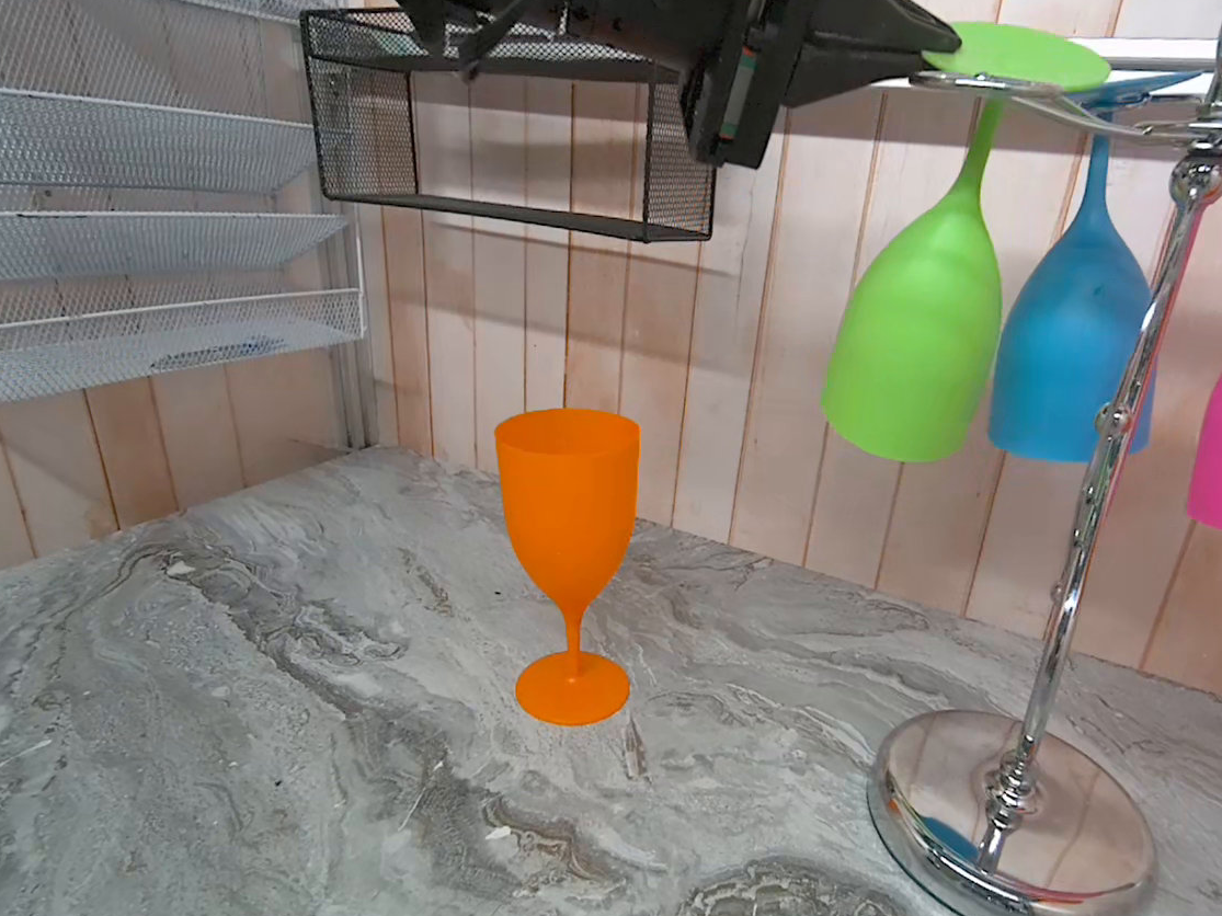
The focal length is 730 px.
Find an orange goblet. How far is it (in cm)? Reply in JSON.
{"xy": [572, 534], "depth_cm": 40.4}
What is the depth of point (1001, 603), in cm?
62.6
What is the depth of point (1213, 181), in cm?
27.7
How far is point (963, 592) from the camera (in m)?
0.64
